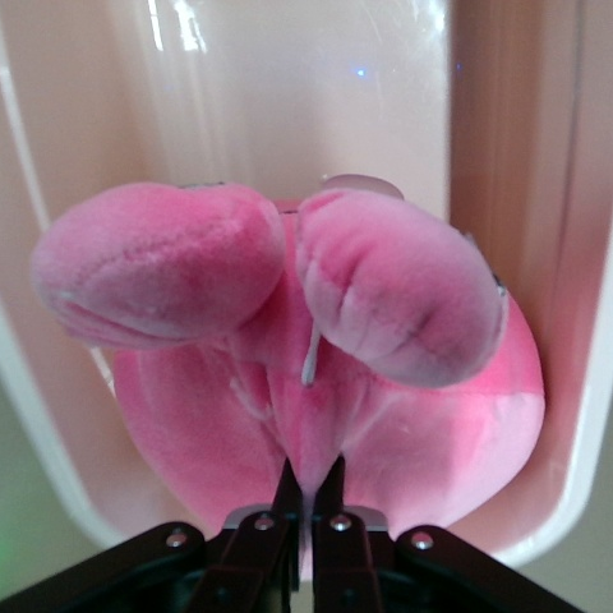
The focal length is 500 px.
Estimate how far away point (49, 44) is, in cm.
22.1
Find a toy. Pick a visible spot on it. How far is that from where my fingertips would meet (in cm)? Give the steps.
Where the fingertips would meet: at (318, 488), depth: about 16.4 cm
Toy: at (309, 422), depth: about 13.0 cm
Ahead = object depth - fingertip depth = 13.0 - 16.4 = -3.4 cm
Right of the fingertips: about 0.0 cm
Down from the fingertips: about -3.0 cm
Distance = sqrt(ahead^2 + right^2 + down^2) = sqrt((-3.4)^2 + 0.0^2 + (-3.0)^2) = 4.5 cm
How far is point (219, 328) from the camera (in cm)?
12.8
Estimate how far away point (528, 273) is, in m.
0.281
